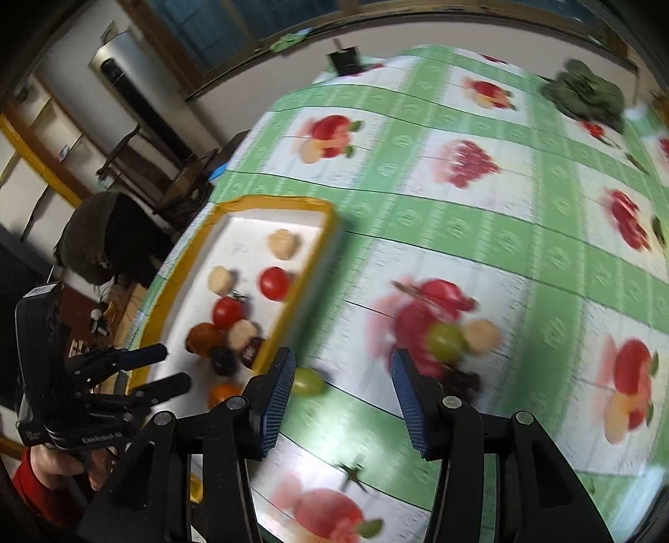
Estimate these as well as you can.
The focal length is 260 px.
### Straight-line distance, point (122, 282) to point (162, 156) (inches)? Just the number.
36.5

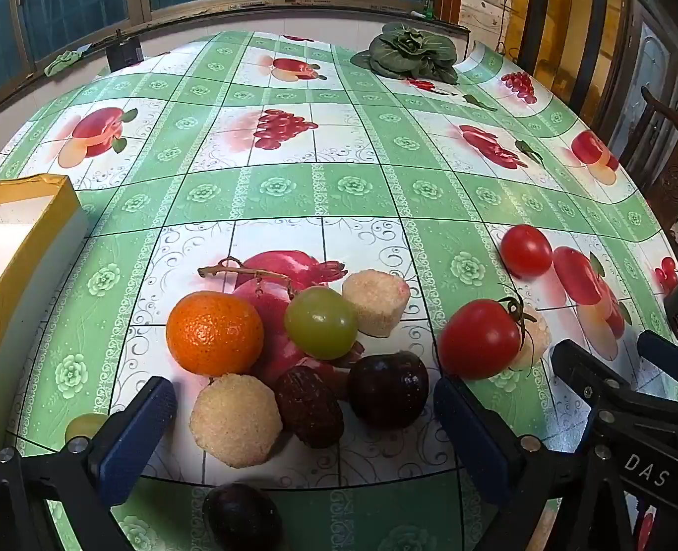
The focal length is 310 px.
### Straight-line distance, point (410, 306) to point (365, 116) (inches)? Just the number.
8.5

